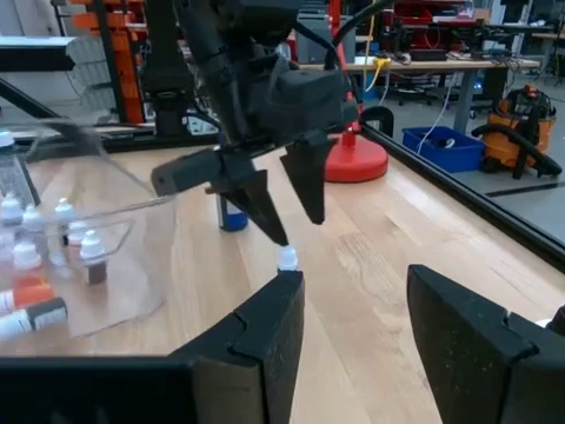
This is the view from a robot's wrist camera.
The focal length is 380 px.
Query: Which of the spot at pixel (x=113, y=24) and the spot at pixel (x=419, y=212) is at the greater distance from the camera? Reply in plain English.
Result: The spot at pixel (x=113, y=24) is the more distant one.
Query: From the camera's point of view, which is nearer: the spot at pixel (x=503, y=105) or the spot at pixel (x=483, y=199)? Reply in plain English.
Result: It looks like the spot at pixel (x=483, y=199) is nearer.
Query: How far does the camera sit from the spot at pixel (x=441, y=253)? Reply in plain English.
Result: Depth: 40.1 cm.
Query: Along the viewing direction, how far away is the spot at pixel (x=232, y=239)? Reply in plain English.
Result: Somewhere near 44.5 cm.
Query: Would you say the spot at pixel (x=238, y=259) sits under 30 cm away from the camera?
Result: no
